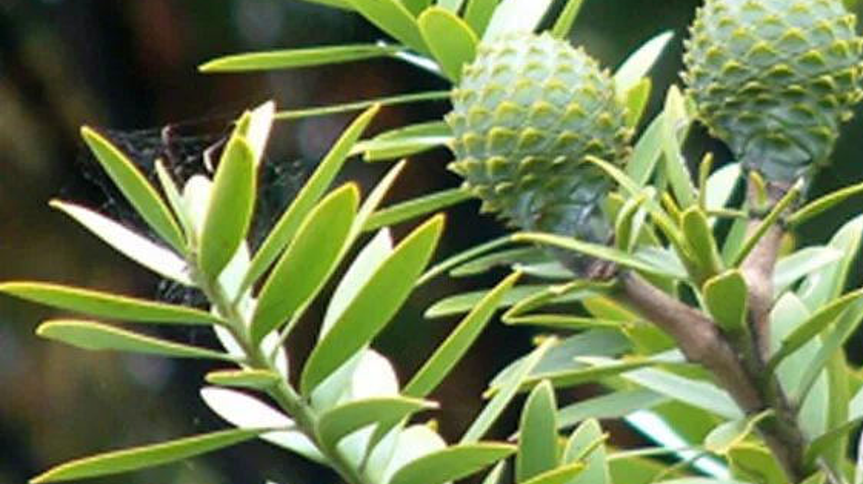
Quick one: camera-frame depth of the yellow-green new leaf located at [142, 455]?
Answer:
~34.3 centimetres.
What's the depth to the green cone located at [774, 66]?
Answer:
~38.1 centimetres.
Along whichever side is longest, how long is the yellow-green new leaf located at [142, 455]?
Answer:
~3.0 centimetres.
